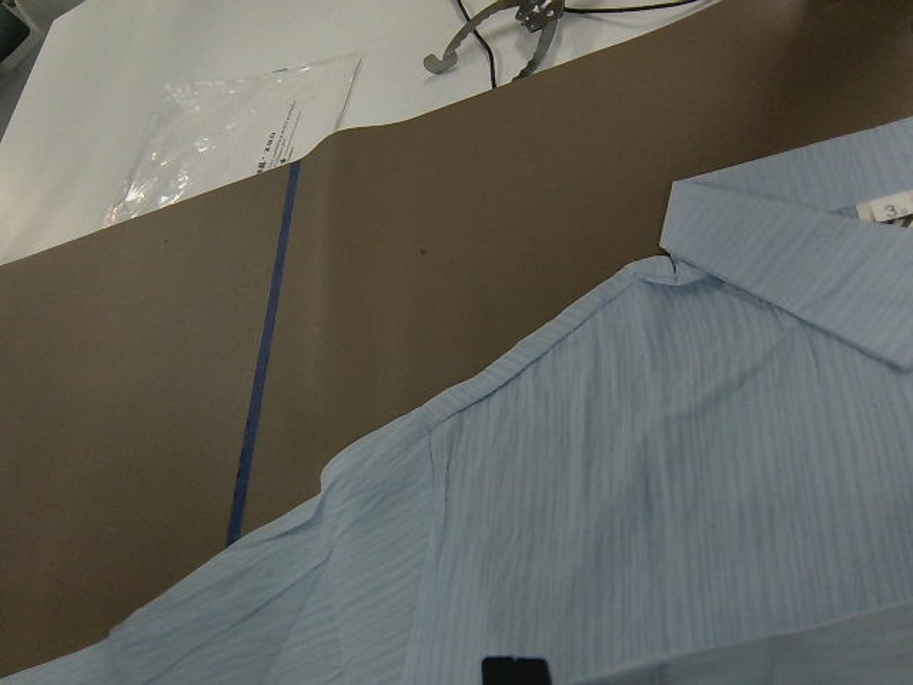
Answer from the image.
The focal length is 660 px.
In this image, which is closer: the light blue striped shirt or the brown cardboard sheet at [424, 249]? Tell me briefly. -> The light blue striped shirt, it seems.
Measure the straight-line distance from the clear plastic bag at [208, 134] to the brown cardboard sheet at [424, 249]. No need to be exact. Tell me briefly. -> Roughly 20 inches in a straight line.
